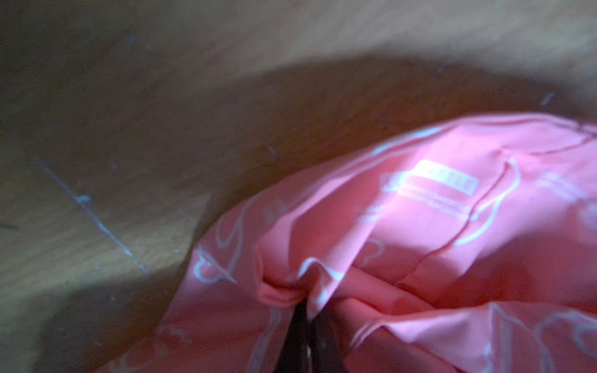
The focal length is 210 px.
Can you tell how far the spot at (139, 221) is from the camera?
Answer: 8.4 centimeters
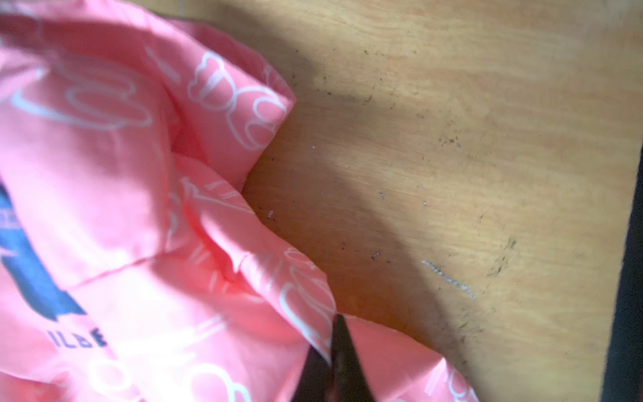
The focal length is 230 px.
Can you tell how far the spot at (351, 25) is from the camera?
Answer: 21.9 centimeters
